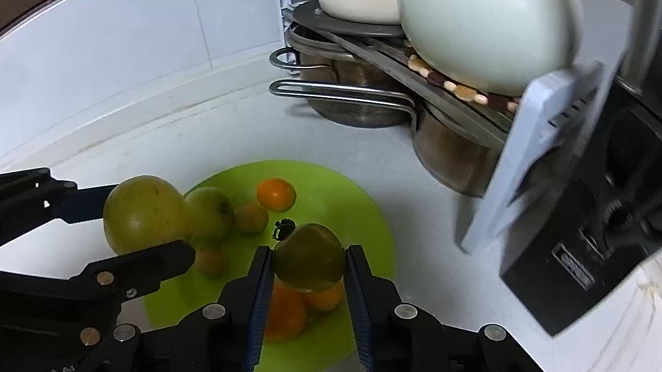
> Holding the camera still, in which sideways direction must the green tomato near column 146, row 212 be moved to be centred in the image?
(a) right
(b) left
(a)
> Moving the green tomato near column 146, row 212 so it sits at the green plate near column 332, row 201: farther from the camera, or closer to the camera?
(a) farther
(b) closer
(a)
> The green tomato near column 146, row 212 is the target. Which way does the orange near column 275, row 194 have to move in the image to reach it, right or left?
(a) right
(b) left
(b)
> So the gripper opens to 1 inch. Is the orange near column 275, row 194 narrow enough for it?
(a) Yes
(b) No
(b)
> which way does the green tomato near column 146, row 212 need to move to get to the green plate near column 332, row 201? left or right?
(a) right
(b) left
(a)
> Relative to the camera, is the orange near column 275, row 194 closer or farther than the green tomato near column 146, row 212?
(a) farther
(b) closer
(a)
